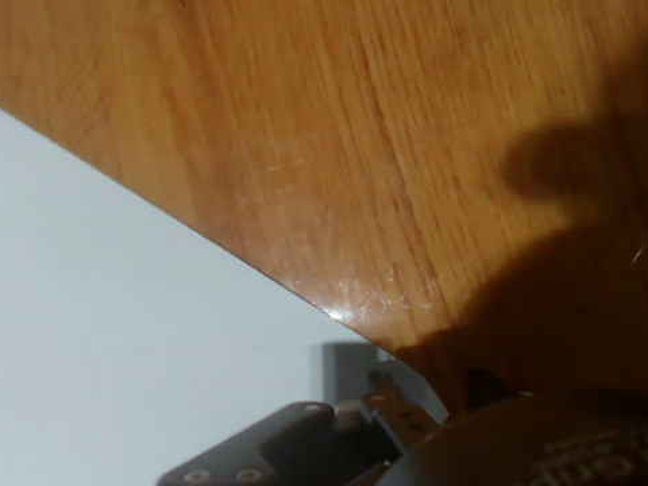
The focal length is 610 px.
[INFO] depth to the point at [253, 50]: 22.7 centimetres.
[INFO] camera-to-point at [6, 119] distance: 24.0 centimetres.
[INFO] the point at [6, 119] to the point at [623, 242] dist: 23.3 centimetres.
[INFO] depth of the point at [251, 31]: 22.7 centimetres.
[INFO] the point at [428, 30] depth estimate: 21.9 centimetres.
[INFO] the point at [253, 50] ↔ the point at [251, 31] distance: 0.7 centimetres.
